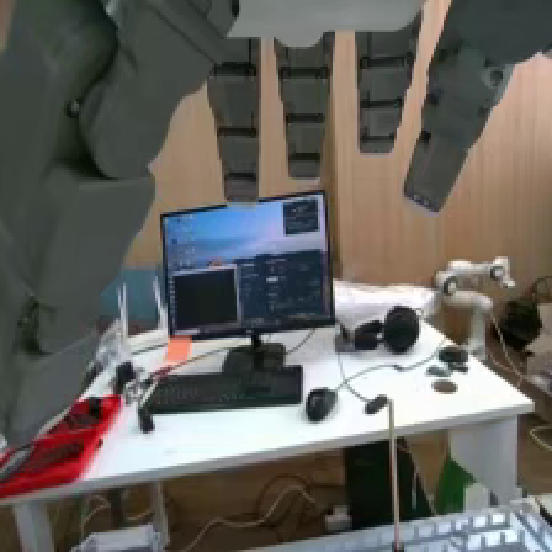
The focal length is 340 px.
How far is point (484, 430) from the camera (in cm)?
77.2
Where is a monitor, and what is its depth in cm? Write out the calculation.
Position in the image: (264, 267)
Endpoints: (167, 274), (329, 260)
Apparent size = sqrt((329 - 167)^2 + (274 - 260)^2) = 163 px
Real size ≈ 53.4 cm
Depth = focal length * real size / apparent size = 340 * 53.4 / 163 = 111.4 cm
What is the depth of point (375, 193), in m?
2.66
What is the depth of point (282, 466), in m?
1.91
